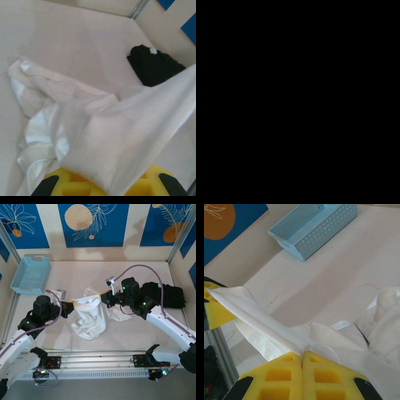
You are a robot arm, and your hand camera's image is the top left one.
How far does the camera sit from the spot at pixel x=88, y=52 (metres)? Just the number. 0.505
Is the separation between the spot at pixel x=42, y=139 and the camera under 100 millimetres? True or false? false
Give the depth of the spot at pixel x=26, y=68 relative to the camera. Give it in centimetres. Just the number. 35.0
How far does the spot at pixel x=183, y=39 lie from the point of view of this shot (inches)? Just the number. 27.4
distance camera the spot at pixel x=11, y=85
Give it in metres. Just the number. 0.333
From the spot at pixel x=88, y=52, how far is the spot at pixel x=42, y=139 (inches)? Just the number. 12.9
